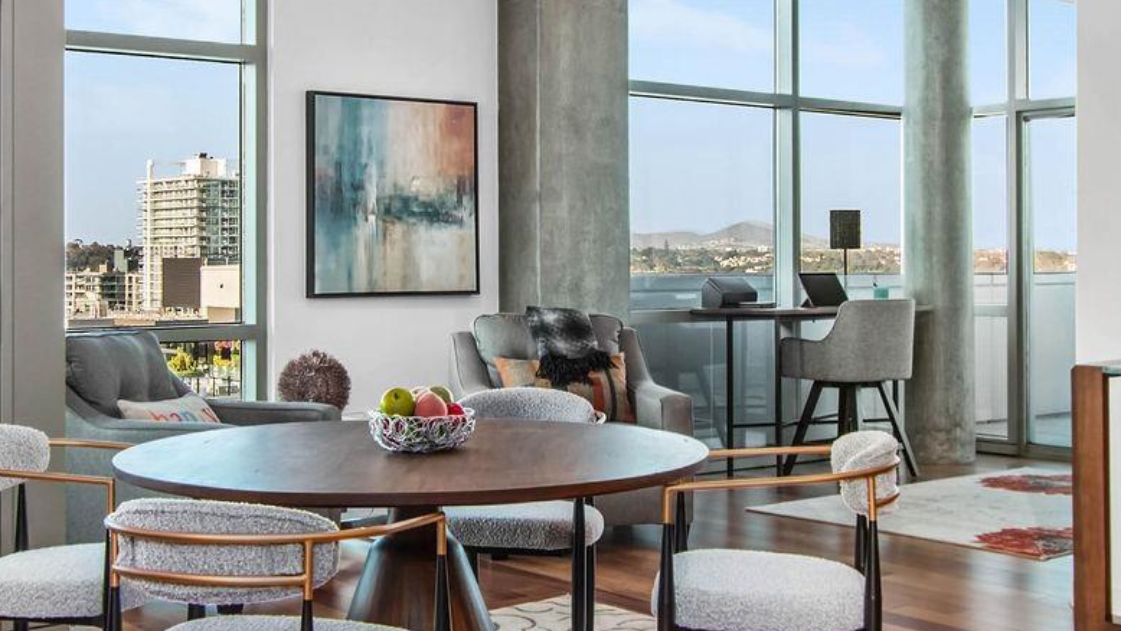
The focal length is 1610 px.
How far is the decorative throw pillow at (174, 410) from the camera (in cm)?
548.0
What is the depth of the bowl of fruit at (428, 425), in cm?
357.8
